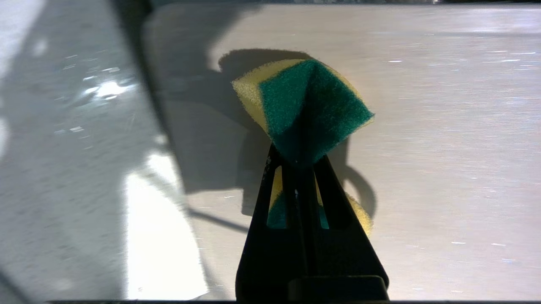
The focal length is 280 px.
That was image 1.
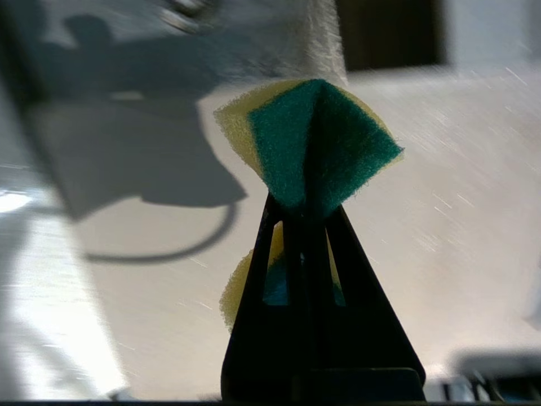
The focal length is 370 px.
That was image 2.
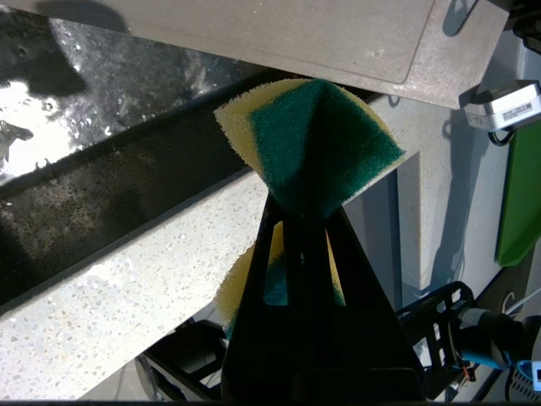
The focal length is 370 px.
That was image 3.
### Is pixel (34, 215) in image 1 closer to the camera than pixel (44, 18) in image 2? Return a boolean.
true

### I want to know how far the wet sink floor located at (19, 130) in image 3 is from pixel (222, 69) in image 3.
0.265 metres

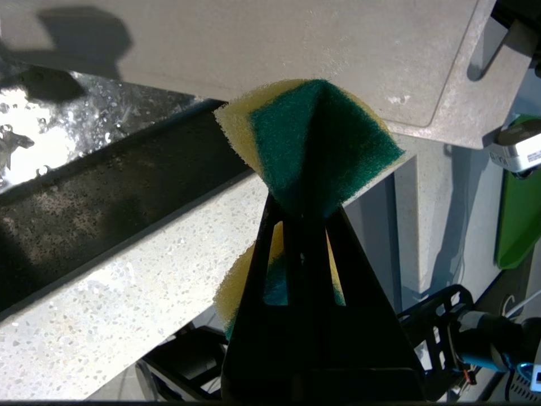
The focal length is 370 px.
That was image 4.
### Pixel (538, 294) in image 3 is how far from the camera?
1.054 metres

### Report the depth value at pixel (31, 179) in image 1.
0.207 metres

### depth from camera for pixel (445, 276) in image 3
0.697 metres

